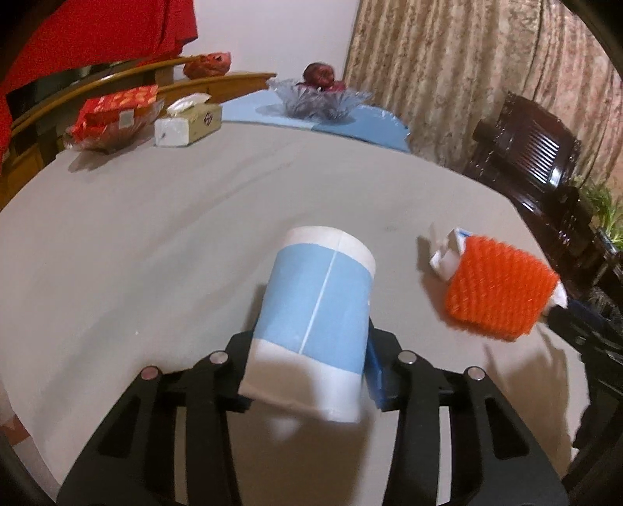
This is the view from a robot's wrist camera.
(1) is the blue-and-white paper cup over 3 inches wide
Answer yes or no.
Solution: no
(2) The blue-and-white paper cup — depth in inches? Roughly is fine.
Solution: Approximately 3 inches.
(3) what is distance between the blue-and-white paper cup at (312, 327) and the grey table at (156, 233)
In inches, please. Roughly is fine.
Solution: About 8 inches, straight-line.
